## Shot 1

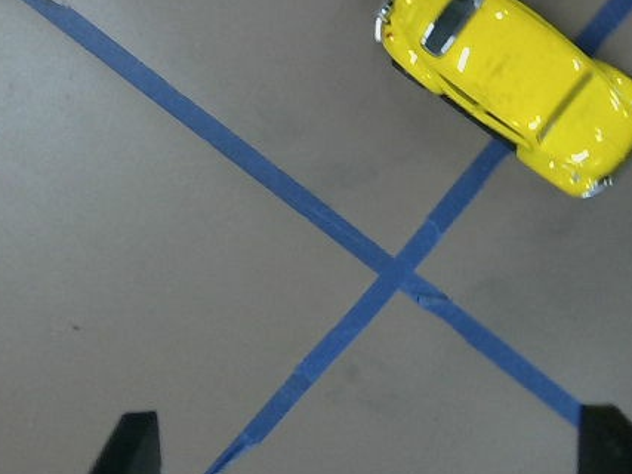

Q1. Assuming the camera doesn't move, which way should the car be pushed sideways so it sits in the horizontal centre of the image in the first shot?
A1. left

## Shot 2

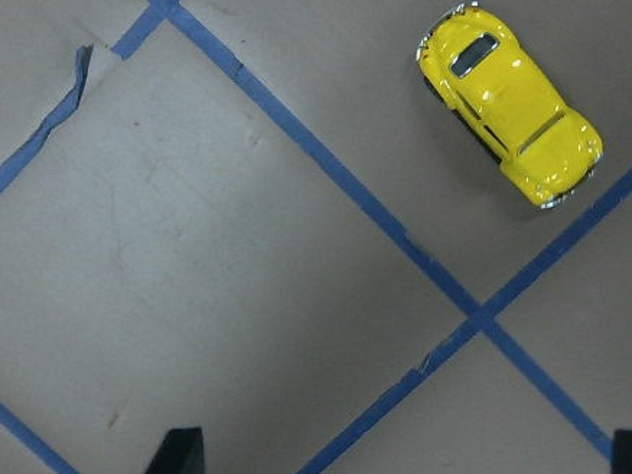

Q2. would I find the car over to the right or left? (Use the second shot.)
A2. right

